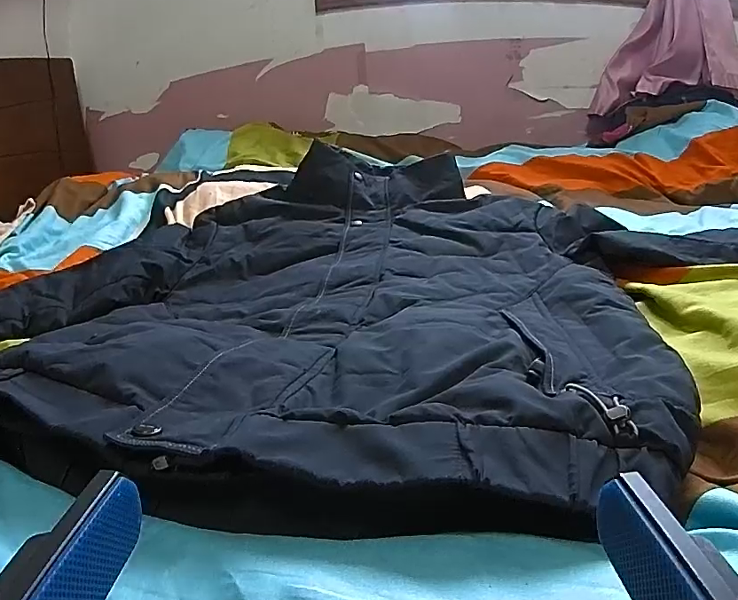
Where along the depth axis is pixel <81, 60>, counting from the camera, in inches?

Somewhere near 61.9 inches.

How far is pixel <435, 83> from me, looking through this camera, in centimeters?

Pixel <435, 83> sits about 141.3 centimeters away.

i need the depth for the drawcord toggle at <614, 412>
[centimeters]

It's roughly 22.4 centimeters from the lens.

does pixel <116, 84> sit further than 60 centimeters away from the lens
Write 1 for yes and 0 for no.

1

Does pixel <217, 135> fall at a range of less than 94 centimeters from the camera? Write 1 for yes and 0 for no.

0

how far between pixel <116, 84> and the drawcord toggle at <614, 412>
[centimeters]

I'd say 183.2 centimeters.

